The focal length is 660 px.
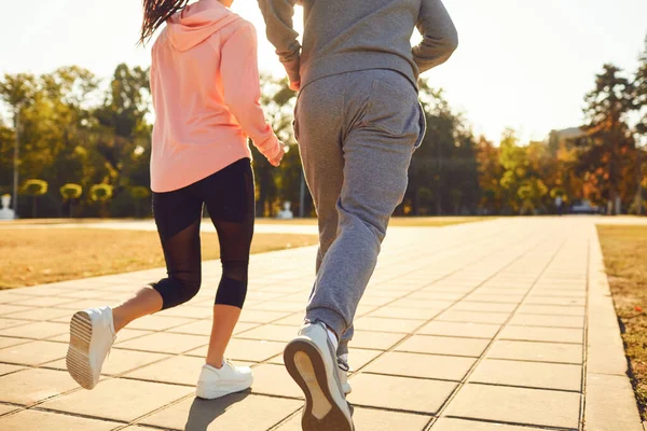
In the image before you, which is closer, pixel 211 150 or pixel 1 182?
pixel 211 150

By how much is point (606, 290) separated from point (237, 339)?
401cm

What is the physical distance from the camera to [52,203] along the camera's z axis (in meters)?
46.0

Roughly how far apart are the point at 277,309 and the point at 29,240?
10.4m

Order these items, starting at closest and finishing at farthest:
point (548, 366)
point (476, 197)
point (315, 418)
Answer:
point (315, 418) < point (548, 366) < point (476, 197)

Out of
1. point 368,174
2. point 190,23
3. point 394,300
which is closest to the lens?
point 368,174

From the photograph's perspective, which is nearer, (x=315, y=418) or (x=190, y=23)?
(x=315, y=418)

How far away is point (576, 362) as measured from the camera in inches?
130

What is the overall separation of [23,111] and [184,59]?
49.9 m

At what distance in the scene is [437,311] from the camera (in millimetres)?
4906

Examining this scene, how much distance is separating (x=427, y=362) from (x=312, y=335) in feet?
5.49

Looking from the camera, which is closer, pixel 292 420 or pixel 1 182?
pixel 292 420

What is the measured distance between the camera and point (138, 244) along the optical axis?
512 inches

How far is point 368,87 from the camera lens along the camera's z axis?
2172 mm

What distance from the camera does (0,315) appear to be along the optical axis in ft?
15.0

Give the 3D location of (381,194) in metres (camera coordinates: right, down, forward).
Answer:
(0.19, -0.07, 2.15)

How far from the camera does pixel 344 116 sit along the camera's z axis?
2.21 meters

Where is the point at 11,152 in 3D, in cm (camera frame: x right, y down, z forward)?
(-2209, -446, 4675)

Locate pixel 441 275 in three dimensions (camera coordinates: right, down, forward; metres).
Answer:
(1.34, 0.68, 7.48)

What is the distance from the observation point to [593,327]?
4320 mm

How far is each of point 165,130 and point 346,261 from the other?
109 cm

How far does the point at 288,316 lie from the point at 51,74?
5470 cm

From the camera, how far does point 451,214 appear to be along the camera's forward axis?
2547 inches
